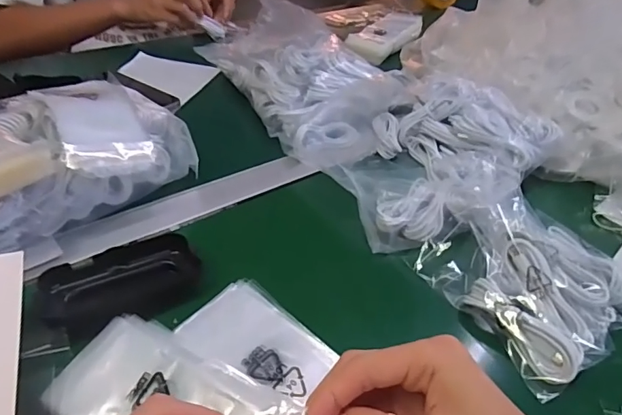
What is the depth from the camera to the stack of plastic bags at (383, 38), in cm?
84.3
